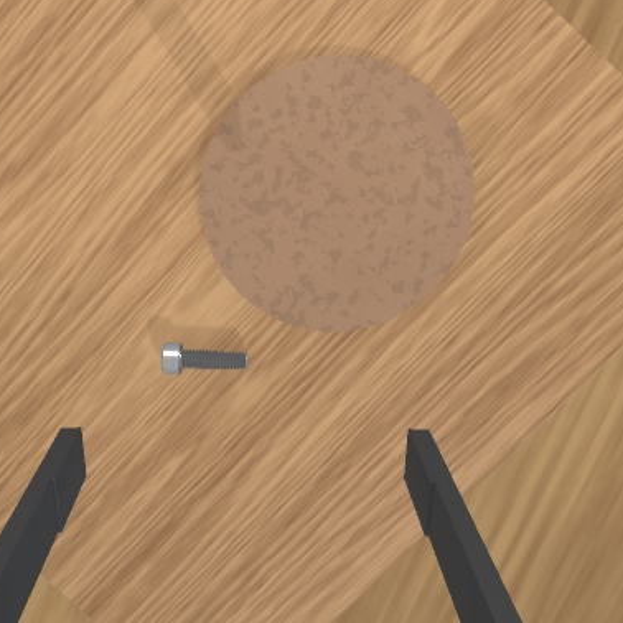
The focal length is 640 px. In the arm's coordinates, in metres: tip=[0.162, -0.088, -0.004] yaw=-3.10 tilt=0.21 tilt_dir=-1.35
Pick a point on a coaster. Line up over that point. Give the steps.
Coaster: pixel (337, 193)
Spot straight below the gripper: (258, 371)
Error right in the image ≈ 0.030 m
Error up in the image ≈ 0.069 m
Image right, in the arm's axes = (cos(yaw), sin(yaw)) = (cos(-3.10), sin(-3.10)) = (-0.999, -0.042)
Image up, in the arm's axes = (-sin(yaw), cos(yaw)) = (0.042, -0.999)
Move = error right × image right + error up × image up = 0.030 × (-0.999, -0.042) + 0.069 × (0.042, -0.999) = (-0.027, -0.070) m
Target = tip + move = (0.162, -0.088) + (-0.027, -0.070) = (0.135, -0.158) m
Length of the move = √((-0.027)² + (-0.070)²) = 0.075 m
Lined up before the move (within 0.02 m)? 0.075 ≥ 0.02, so no
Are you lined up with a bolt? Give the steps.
Bolt: pixel (200, 360)
Spot straight below the gripper: (258, 371)
Error right in the image ≈ -0.023 m
Error up in the image ≈ 0.006 m
Image right, in the arm's axes = (cos(yaw), sin(yaw)) = (cos(-3.10), sin(-3.10)) = (-0.999, -0.042)
Image up, in the arm's axes = (-sin(yaw), cos(yaw)) = (0.042, -0.999)
Move = error right × image right + error up × image up = -0.023 × (-0.999, -0.042) + 0.006 × (0.042, -0.999) = (0.023, -0.005) m
Target = tip + move = (0.162, -0.088) + (0.023, -0.005) = (0.185, -0.093) m
Length of the move = √(0.023² + (-0.005)²) = 0.024 m
Lined up (within 0.02 m)? 0.024 ≥ 0.02, so no
